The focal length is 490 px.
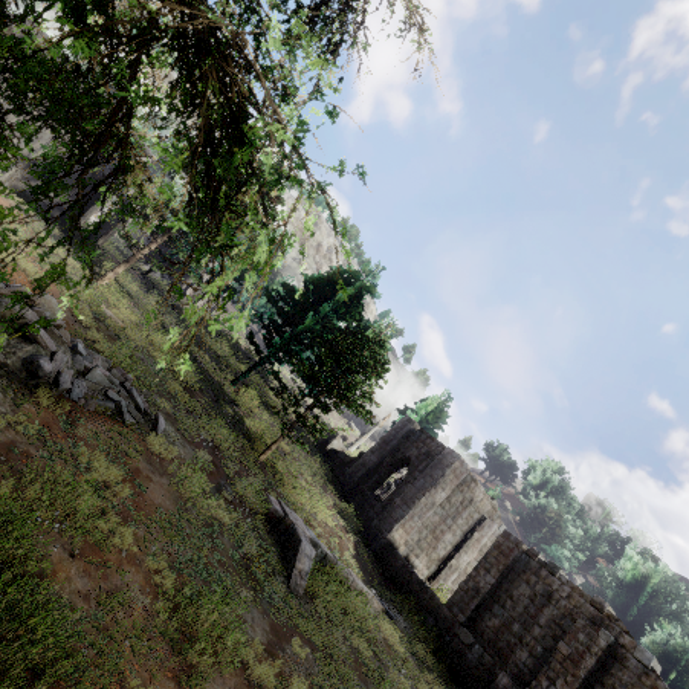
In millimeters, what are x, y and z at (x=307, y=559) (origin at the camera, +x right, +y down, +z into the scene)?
(-1054, 6725, 16095)

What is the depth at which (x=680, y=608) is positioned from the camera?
4824 cm

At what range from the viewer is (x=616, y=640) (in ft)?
57.1

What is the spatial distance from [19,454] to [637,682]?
761 inches

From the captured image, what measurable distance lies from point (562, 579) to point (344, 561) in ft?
29.5

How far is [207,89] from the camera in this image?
1.67 m

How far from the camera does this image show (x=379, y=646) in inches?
641

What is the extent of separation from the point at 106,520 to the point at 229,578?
4.17m

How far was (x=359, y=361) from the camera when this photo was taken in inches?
928

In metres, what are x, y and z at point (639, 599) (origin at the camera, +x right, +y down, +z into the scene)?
(31.49, 26.98, 51.25)

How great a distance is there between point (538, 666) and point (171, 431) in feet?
51.9

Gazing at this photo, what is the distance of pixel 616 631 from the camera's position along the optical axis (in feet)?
57.7

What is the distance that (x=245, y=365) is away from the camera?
128 feet

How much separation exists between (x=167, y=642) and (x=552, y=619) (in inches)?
631

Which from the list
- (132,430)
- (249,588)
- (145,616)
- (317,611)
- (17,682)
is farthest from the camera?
(317,611)

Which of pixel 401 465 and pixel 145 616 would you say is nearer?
pixel 145 616

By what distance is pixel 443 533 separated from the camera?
28.6m

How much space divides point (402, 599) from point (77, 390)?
16.9 m

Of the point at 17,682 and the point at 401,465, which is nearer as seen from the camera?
the point at 17,682

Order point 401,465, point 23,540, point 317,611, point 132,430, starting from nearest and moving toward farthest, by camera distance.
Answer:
point 23,540
point 132,430
point 317,611
point 401,465

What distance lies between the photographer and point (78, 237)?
29.2m

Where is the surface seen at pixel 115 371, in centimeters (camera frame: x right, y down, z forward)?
(-654, 74, 1494)

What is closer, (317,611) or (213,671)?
(213,671)
